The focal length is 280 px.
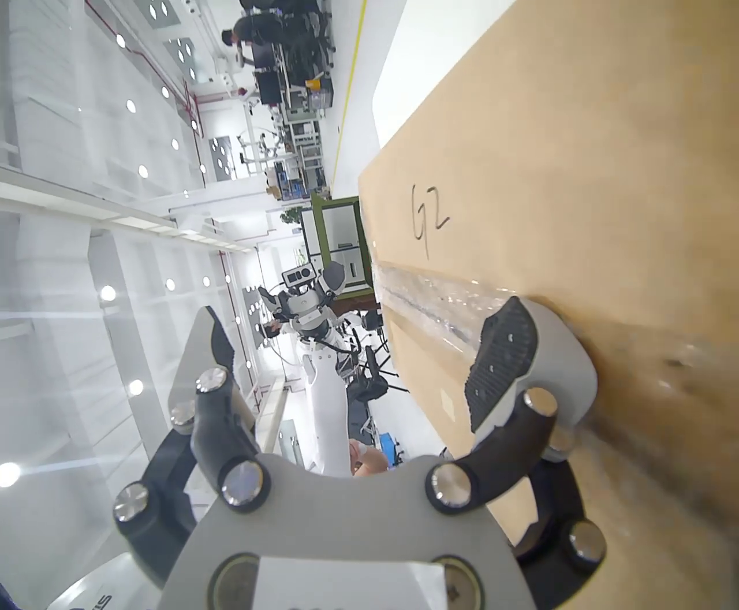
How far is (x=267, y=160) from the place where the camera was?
5394 mm

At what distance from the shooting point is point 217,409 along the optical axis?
7.5 cm

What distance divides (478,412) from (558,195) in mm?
68

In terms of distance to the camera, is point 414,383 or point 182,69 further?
point 182,69

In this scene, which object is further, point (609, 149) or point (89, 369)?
point (89, 369)

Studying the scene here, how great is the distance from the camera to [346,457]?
55.2 centimetres

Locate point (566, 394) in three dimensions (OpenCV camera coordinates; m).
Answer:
(0.053, 0.026, 0.069)

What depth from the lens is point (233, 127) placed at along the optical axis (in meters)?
5.541

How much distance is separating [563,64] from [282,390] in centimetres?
684.5

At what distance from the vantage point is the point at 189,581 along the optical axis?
0.043 metres

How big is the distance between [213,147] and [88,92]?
2.218 meters

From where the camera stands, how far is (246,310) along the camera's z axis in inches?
265.99

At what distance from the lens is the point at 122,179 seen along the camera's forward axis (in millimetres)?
4299

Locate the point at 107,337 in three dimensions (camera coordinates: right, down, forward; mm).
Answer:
(-3986, 639, 4046)

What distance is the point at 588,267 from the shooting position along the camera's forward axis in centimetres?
7.4

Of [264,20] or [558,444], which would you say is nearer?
[558,444]

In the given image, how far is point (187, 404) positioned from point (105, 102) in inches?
258.66

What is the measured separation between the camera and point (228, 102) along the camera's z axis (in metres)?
5.441

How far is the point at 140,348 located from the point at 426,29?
566.7 centimetres

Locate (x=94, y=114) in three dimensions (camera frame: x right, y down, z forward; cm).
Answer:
(-419.5, -283.0, 384.0)

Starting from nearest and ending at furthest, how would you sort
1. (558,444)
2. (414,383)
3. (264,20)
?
(558,444), (414,383), (264,20)

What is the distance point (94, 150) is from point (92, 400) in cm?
371.2

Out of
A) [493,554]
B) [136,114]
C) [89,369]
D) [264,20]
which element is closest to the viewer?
[493,554]
